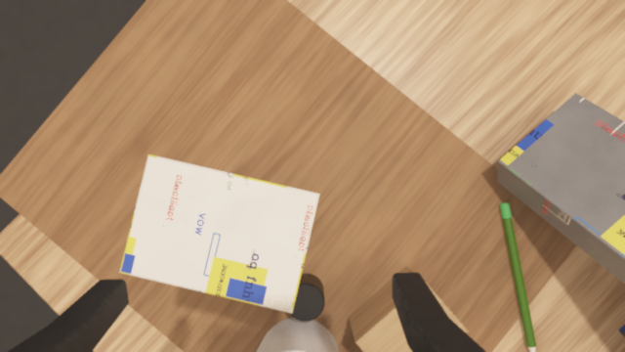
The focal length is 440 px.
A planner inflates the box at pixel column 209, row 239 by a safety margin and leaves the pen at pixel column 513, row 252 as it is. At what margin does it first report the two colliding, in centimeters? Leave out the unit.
15.1
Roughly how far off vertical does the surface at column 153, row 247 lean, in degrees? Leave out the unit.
90
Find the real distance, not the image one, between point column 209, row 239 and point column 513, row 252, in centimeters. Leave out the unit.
27.3
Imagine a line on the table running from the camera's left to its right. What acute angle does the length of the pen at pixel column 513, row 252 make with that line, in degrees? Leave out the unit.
80
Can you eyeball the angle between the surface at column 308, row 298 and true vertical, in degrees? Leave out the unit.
90
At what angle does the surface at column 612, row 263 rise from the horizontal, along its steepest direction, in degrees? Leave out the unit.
90
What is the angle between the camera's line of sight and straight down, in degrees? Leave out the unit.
2
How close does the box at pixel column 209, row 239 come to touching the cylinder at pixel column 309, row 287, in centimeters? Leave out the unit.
1.6
